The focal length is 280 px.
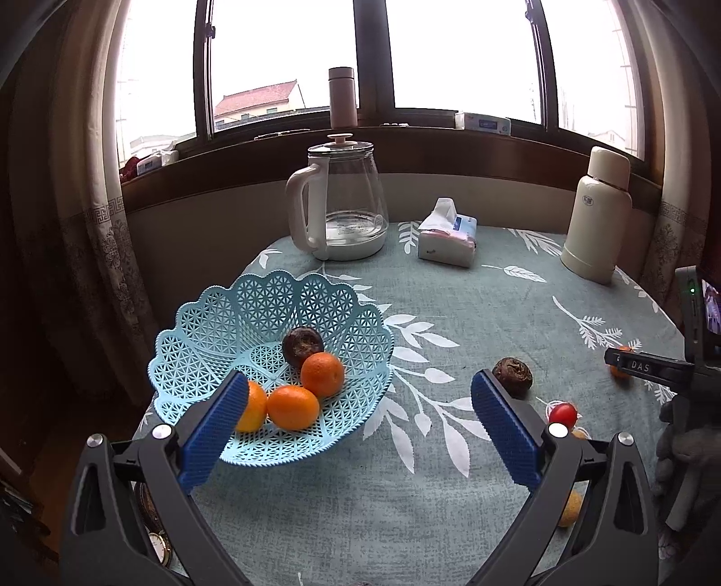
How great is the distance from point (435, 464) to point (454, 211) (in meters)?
0.43

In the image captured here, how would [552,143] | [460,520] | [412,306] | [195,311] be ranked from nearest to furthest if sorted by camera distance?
1. [460,520]
2. [195,311]
3. [412,306]
4. [552,143]

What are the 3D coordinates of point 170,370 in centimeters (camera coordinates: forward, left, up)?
(20.1, 16.8, -6.7)

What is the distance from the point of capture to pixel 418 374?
25.4 cm

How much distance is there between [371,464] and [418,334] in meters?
0.16

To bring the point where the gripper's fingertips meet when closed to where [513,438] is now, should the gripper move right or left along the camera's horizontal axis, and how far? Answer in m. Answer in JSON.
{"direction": "right", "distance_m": 0.051}

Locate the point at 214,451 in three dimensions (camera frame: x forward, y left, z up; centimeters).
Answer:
(7.4, 4.9, -5.3)

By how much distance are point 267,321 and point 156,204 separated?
0.71 meters

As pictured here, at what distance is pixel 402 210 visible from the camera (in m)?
0.65

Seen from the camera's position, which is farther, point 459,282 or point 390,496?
point 459,282

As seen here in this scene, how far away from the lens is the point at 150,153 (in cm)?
68.2

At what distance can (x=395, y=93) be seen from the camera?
24.30 inches

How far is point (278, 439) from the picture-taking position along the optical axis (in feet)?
0.63

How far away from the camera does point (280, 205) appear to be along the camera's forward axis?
658mm

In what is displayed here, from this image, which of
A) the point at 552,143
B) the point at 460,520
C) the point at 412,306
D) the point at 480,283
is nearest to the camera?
the point at 460,520

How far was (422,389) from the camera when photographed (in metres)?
0.24

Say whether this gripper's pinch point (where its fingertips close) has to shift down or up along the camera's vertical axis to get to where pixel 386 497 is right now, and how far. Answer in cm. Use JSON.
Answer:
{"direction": "down", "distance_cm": 10.7}

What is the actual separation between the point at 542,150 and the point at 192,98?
1049 millimetres

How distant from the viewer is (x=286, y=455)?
162 millimetres

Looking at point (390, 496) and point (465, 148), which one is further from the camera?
point (465, 148)

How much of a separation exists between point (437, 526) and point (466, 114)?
0.72 m

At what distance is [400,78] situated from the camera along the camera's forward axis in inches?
23.78

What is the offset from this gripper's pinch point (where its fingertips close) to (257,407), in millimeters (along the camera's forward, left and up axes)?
(63, 78, -52)

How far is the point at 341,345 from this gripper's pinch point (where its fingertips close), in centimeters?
14.6

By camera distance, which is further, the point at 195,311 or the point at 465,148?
the point at 465,148

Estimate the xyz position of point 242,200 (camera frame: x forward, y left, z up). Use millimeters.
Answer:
(655, 303, 250)

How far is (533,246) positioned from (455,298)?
29.6 centimetres
